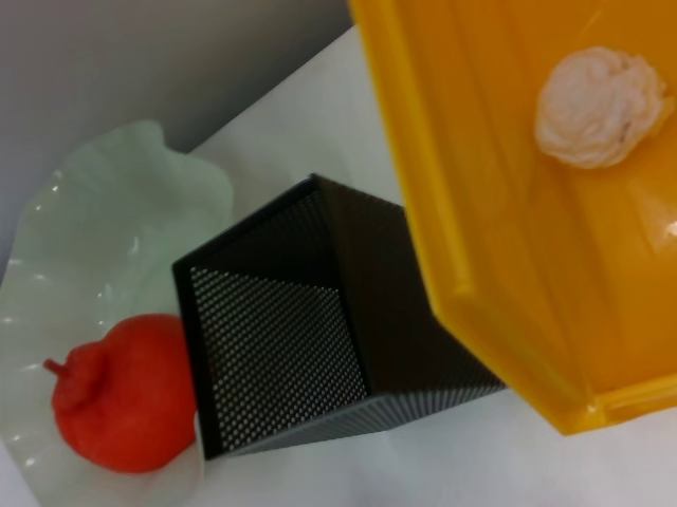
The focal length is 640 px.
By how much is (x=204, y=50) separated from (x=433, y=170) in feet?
0.809

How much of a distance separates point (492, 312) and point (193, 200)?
0.774ft

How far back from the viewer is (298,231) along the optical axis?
0.232 meters

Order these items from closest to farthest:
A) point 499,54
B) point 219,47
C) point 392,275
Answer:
1. point 392,275
2. point 499,54
3. point 219,47

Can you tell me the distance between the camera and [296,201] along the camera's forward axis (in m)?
0.210

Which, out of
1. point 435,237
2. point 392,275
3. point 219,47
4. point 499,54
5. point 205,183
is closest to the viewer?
point 435,237

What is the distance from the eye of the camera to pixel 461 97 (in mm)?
200

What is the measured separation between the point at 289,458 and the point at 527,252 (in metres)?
0.186

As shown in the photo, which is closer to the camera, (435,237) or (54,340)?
(435,237)

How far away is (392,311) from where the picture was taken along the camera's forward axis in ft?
0.656

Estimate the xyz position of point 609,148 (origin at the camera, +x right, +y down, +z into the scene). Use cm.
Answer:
(9.6, -3.9, 23.4)

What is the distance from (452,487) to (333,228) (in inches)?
5.60

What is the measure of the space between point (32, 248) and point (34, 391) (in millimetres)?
87

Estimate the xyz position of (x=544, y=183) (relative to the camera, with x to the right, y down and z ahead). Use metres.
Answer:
(0.073, -0.027, 0.237)

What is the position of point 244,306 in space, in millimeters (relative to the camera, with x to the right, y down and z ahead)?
(-40, 20, 252)

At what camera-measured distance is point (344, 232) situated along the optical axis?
0.196 metres

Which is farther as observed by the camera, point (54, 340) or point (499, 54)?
point (54, 340)

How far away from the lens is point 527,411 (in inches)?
10.20

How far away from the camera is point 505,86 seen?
242 mm

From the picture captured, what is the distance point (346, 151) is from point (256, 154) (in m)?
0.064

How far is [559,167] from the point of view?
25.9 cm

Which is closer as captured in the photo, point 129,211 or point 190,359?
point 190,359

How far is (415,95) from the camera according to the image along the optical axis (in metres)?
0.174
